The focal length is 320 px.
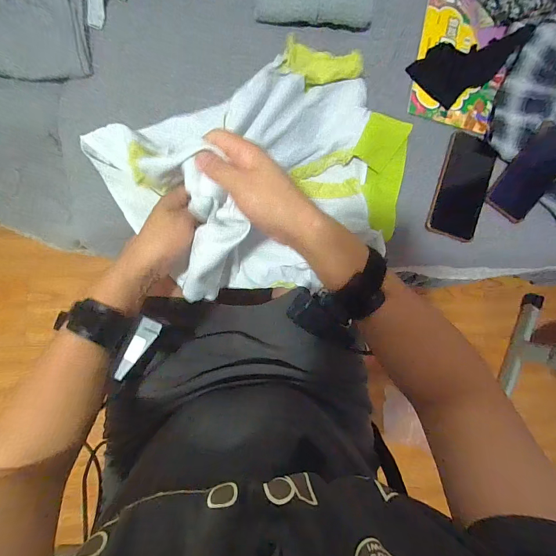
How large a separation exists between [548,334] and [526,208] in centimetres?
103.9

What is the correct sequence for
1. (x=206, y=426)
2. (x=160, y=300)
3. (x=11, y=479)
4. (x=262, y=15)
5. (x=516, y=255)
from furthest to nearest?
(x=516, y=255) > (x=262, y=15) > (x=160, y=300) > (x=206, y=426) > (x=11, y=479)

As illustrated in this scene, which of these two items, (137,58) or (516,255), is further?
(516,255)

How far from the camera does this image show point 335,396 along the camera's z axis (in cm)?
45.2

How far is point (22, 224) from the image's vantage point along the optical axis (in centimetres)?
69.1

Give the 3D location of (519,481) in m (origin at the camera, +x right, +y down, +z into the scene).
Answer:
(0.171, 0.144, 0.229)

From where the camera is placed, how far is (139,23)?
0.481 meters

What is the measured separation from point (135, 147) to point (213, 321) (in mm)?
248

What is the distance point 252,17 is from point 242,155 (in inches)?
14.04

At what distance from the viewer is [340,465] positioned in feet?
0.980

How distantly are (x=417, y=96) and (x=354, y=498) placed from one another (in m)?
0.565

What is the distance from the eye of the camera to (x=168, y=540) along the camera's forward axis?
21.1 cm

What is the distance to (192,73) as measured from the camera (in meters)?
0.493

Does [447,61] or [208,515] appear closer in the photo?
[208,515]

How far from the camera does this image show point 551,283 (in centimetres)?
91.4

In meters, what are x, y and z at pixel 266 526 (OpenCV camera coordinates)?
(-0.008, 0.169, 0.220)

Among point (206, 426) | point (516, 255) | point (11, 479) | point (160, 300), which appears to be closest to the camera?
point (11, 479)

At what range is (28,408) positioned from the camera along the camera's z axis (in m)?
0.285

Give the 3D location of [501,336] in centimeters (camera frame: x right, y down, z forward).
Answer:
(66.7, 17.4, 96.7)

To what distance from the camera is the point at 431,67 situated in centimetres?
52.8

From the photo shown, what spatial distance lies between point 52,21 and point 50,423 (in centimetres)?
53.1

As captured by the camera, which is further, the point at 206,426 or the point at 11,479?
the point at 206,426

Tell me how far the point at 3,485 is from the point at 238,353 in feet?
0.907
